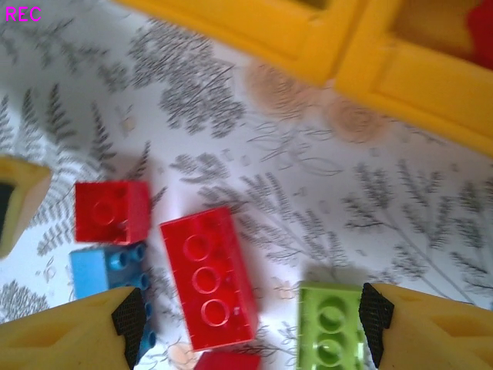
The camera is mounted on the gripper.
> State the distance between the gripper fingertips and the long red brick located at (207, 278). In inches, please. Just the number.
2.2
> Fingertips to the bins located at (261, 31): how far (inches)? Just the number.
4.1
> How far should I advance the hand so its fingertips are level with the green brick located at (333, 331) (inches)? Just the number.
1.1
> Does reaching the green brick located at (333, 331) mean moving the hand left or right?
right
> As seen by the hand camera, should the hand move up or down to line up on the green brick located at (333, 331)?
down
